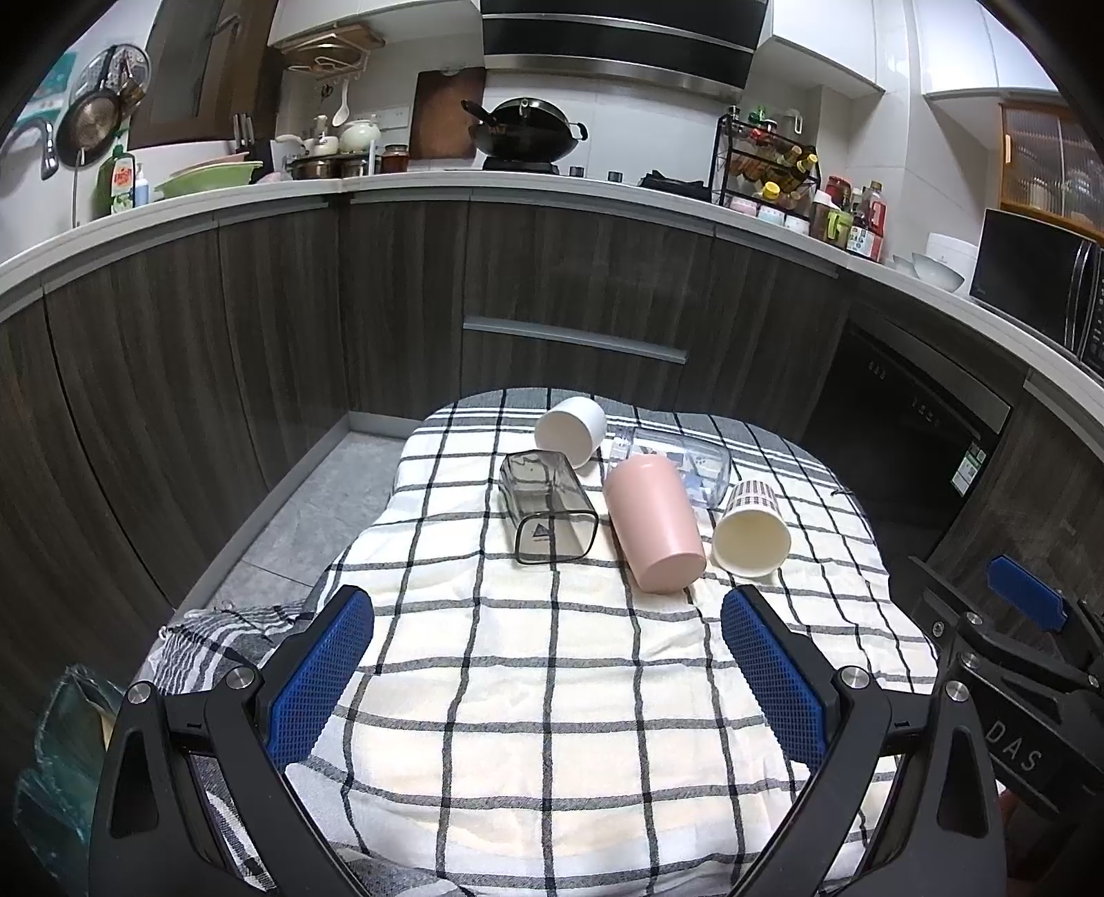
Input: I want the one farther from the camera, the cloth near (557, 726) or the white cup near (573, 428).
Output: the white cup
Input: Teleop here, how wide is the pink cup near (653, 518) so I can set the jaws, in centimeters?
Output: 6.7 centimeters
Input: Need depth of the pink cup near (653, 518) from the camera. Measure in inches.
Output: 13.0 inches
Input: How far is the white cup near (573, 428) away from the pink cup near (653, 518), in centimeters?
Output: 14.8 centimeters
